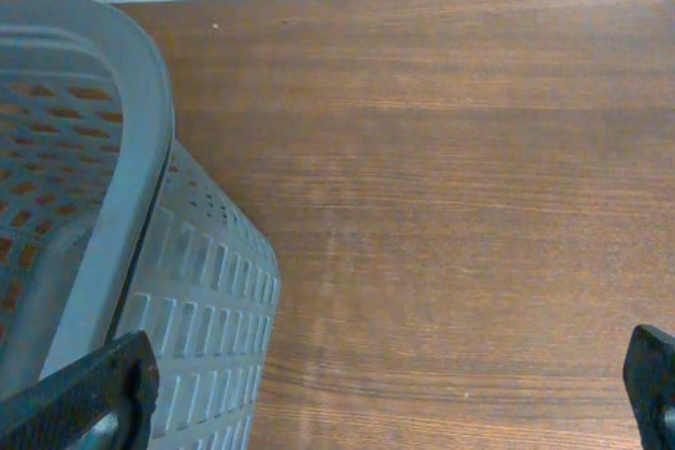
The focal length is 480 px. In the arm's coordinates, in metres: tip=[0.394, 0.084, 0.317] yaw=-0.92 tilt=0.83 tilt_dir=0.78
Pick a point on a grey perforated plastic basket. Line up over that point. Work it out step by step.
Grey perforated plastic basket: pixel (44, 59)
Going straight down, the gripper lands at: (447, 365)
Gap right in the image: about -0.181 m
Gap up in the image: about 0.134 m
Image right, in the arm's axes = (cos(yaw), sin(yaw)) = (cos(-0.92), sin(-0.92)) = (0.606, -0.796)
Image up, in the arm's axes = (-sin(yaw), cos(yaw)) = (0.796, 0.606)
Move = gap right * image right + gap up * image up = -0.181 * (0.606, -0.796) + 0.134 * (0.796, 0.606) = (-0.003, 0.225) m
New position = tip + move = (0.394, 0.084) + (-0.003, 0.225) = (0.391, 0.309) m
Distance to move = sqrt((-0.003)^2 + 0.225^2) = 0.225 m
Lined up to begin with (within 0.02 m)? 0.225 >= 0.02, so no
